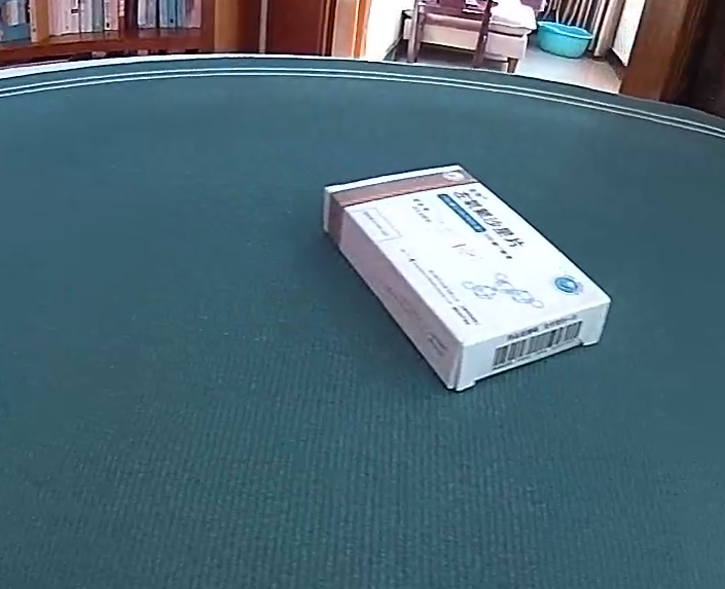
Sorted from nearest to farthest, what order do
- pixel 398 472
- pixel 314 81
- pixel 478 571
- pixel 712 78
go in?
1. pixel 478 571
2. pixel 398 472
3. pixel 314 81
4. pixel 712 78

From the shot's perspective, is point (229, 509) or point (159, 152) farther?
point (159, 152)

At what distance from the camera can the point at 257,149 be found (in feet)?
1.045

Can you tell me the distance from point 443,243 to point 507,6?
3.018 m

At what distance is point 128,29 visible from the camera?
1.161 metres

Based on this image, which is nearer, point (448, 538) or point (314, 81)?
point (448, 538)

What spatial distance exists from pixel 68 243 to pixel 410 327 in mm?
153

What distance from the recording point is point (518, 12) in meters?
2.844

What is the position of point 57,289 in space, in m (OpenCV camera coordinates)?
(-0.119, -0.007, 0.228)

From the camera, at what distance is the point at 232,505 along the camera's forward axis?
160 mm

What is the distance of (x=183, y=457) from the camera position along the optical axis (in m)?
0.171

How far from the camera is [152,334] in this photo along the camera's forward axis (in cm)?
21.0

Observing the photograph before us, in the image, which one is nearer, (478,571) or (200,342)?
(478,571)

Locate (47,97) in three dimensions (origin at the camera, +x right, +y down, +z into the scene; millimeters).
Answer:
(-218, -147, 390)

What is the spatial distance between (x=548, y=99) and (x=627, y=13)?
3.893m

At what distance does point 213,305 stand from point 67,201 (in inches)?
4.57

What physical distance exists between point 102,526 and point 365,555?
0.235 feet

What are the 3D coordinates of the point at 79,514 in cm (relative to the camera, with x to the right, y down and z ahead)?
(-7.9, 5.6, 15.4)

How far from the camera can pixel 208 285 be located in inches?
9.11

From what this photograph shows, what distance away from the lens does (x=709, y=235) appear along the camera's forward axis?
294 millimetres

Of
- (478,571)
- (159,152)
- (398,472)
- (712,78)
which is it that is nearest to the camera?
(478,571)

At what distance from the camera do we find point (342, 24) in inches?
53.63

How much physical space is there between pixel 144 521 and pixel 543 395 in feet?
0.421
